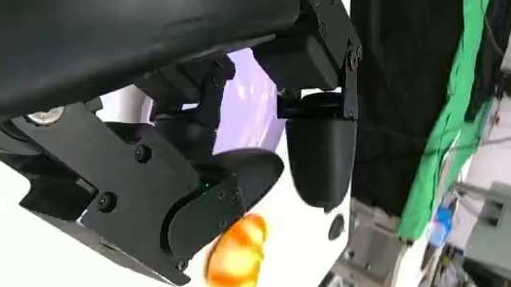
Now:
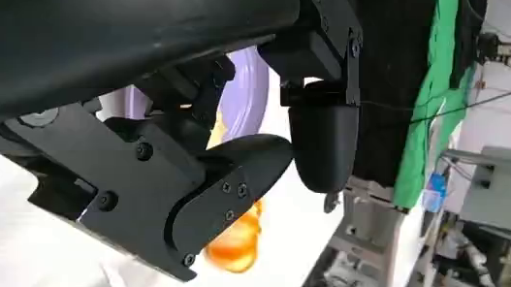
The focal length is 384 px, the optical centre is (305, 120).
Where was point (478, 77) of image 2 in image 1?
[493, 112]
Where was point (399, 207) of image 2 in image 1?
[403, 237]
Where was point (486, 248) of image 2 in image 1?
[485, 286]
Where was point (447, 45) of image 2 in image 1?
[467, 78]
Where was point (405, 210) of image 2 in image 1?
[409, 242]
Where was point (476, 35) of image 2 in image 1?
[496, 70]
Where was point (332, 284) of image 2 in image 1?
out of view
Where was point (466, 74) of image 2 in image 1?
[482, 108]
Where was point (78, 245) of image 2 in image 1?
[77, 263]
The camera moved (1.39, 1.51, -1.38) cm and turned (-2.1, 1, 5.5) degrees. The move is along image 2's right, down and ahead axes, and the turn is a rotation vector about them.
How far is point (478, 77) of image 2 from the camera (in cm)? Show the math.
Match in image 1: (493, 112)
Lens distortion: small
With the camera's turn undone = (493, 112) rotated by (2.1, -1, -5.5) degrees = (483, 80)
Shift in x = 483 − 478 = 5 px, too small to triangulate
Depth by eye ≈ 152.4 cm
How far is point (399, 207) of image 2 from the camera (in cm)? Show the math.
Match in image 1: (403, 237)
Lens distortion: small
With the camera's turn undone = (403, 237) rotated by (2.1, -1, -5.5) degrees = (405, 212)
Shift in x = 405 − 399 = 6 px, too small to triangulate
Depth by eye ≈ 110.0 cm
